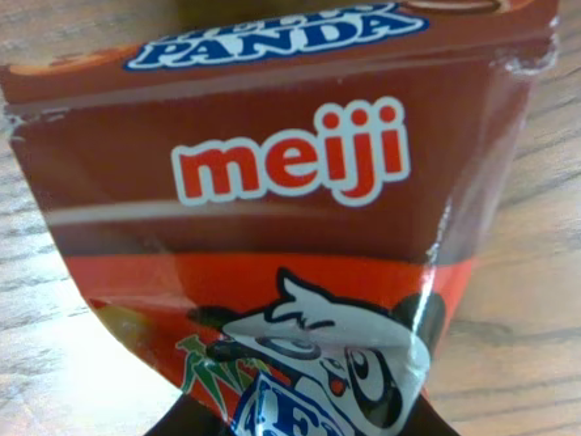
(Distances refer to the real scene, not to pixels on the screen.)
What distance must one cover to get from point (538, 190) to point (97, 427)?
16.0 centimetres

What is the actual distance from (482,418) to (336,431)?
0.135 metres

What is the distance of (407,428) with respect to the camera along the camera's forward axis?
0.184 ft

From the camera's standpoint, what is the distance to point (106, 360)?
0.131m

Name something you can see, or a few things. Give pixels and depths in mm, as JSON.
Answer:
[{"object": "Hello Panda pouch", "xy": [278, 203], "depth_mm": 55}]

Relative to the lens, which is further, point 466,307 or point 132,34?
point 466,307

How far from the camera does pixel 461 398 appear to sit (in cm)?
15.9

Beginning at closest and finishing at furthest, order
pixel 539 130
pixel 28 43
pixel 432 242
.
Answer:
pixel 432 242 < pixel 28 43 < pixel 539 130

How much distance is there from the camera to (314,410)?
6.1 cm

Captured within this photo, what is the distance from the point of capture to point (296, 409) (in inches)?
2.41

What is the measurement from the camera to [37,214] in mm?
110

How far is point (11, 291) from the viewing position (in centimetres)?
11.8

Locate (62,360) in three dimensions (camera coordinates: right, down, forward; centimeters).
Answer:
(-6.9, 4.3, 12.9)

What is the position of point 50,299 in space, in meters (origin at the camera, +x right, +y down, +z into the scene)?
(-0.067, 0.023, 0.120)

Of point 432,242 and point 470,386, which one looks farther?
point 470,386

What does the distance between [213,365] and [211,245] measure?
0.020m

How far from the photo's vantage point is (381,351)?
6.0cm
